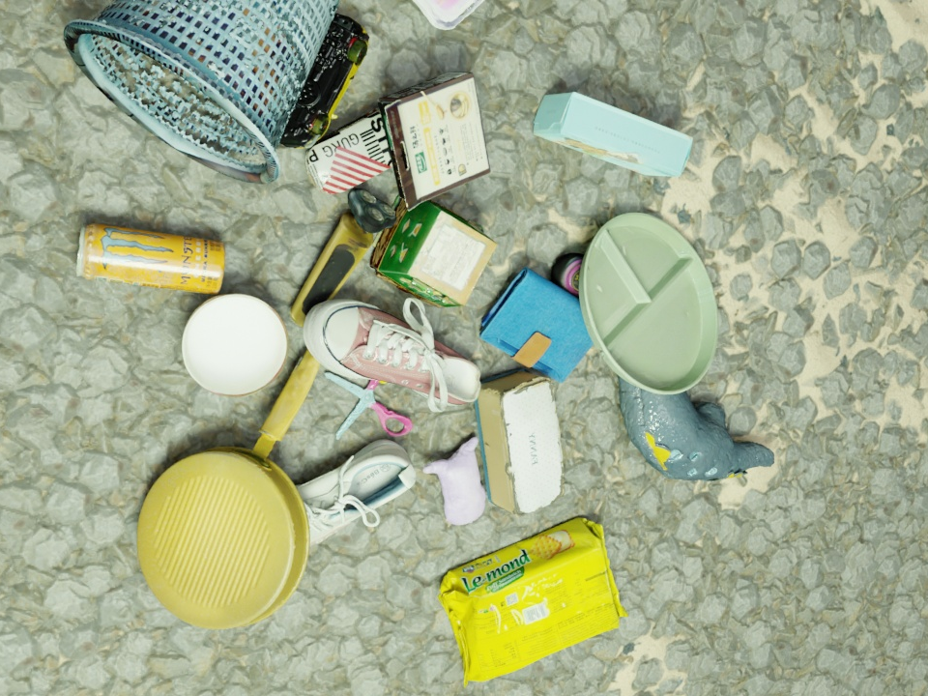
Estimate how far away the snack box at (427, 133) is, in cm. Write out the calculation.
Opposite edges: (423, 81), (448, 190)
True span ~ 12.0 cm
Apparent span = sqrt((448 - 423)**2 + (190 - 81)**2) = 112 px
Focal length ~ 890 px
Distance = focal length * true span / apparent span = 890 * 12.0 / 112 = 95.4 cm
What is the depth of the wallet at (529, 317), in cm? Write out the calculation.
Opposite edges: (498, 298), (586, 354)
True span ~ 12.8 cm
Apparent span = sqrt((586 - 498)**2 + (354 - 298)**2) = 104 px
Distance = focal length * true span / apparent span = 890 * 12.8 / 104 = 109.5 cm
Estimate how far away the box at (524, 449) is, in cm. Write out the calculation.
Opposite edges: (510, 370), (530, 513)
True span ~ 17.8 cm
Apparent span = sqrt((530 - 510)**2 + (513 - 370)**2) = 144 px
Distance = focal length * true span / apparent span = 890 * 17.8 / 144 = 110.0 cm
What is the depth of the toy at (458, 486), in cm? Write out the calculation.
Opposite edges: (449, 457), (478, 518)
True span ~ 8.5 cm
Apparent span = sqrt((478 - 449)**2 + (518 - 457)**2) = 68 px
Distance = focal length * true span / apparent span = 890 * 8.5 / 68 = 111.2 cm
